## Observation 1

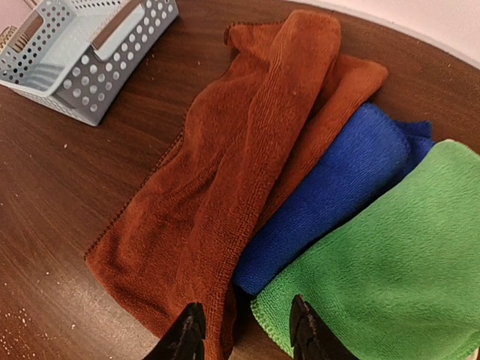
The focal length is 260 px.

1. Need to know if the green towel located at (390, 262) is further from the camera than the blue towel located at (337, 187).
No.
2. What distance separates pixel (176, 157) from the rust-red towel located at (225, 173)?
Approx. 7.6 centimetres.
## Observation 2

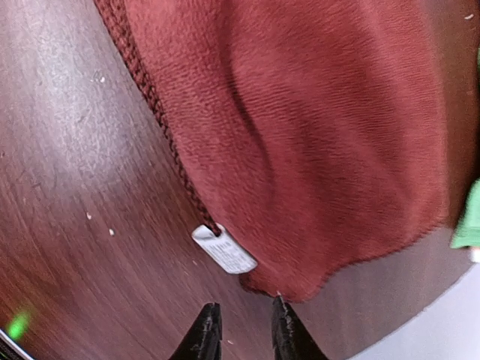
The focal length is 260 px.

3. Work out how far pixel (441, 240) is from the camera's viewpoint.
Approx. 15.3 centimetres.
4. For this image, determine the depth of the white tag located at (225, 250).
Approx. 10.9 centimetres.
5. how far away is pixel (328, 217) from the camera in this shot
Approx. 11.7 centimetres.
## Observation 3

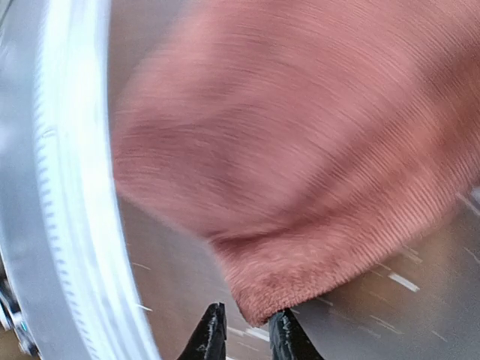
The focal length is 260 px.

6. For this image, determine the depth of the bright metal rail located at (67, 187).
Approx. 17.5 centimetres.
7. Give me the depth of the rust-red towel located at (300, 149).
Approx. 9.3 centimetres.
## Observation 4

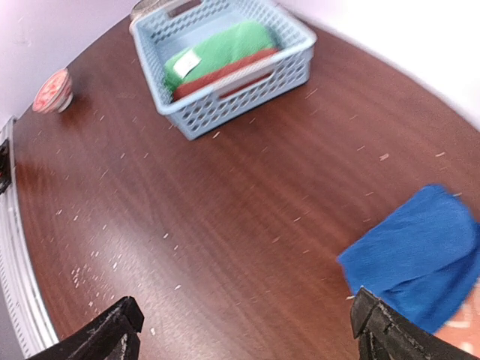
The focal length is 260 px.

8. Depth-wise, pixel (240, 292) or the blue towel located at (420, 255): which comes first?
The blue towel located at (420, 255).
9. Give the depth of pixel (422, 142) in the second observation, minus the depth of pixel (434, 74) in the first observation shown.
-9.3 centimetres.
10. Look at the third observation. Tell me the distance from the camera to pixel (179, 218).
Approx. 11.8 centimetres.
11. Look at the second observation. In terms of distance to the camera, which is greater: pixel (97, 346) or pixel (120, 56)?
Pixel (97, 346).
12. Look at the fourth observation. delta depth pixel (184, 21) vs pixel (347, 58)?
Approx. 10.3 centimetres.
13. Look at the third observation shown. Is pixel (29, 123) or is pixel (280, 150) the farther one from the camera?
Pixel (29, 123).
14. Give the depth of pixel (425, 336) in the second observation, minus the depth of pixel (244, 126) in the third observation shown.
7.6 centimetres.
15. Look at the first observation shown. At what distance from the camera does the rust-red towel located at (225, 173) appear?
Approx. 15.4 centimetres.
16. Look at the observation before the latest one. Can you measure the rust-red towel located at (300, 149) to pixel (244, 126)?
Approx. 2.5 centimetres.
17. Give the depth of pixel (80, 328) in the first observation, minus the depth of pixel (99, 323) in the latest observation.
12.0 centimetres.
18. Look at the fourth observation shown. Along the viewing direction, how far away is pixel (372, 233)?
Approx. 23.1 centimetres.
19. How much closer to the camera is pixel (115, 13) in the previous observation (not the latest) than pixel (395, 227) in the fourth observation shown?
7.3 centimetres.
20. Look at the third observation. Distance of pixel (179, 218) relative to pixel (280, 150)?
Approx. 5.8 centimetres.
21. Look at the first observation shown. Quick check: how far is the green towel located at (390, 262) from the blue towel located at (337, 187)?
Approx. 5.3 centimetres.
